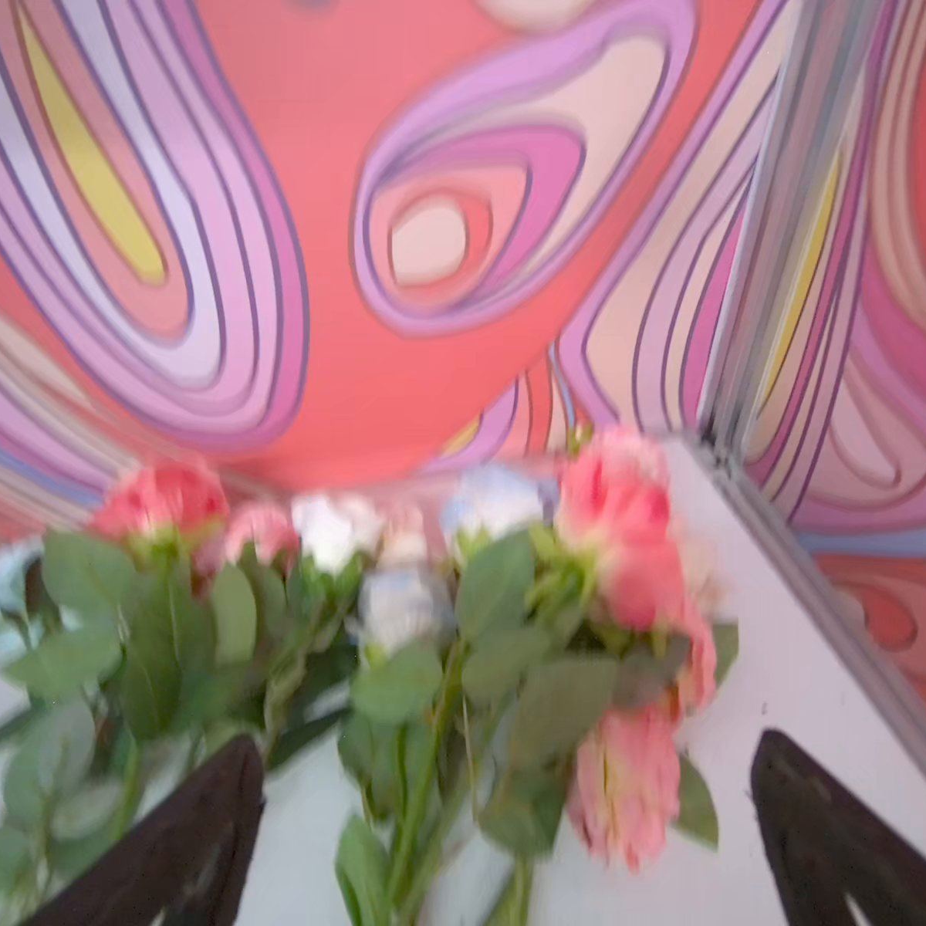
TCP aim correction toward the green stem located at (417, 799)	left by 4cm and down by 15cm
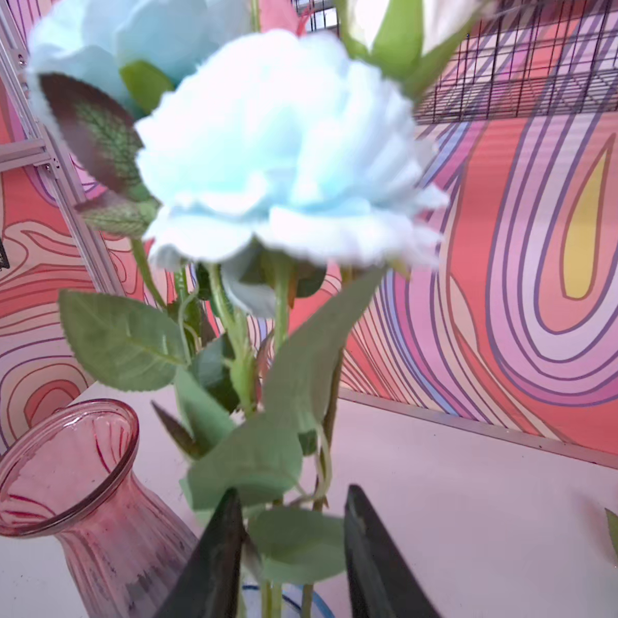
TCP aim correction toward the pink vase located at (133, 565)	left by 11cm and down by 19cm
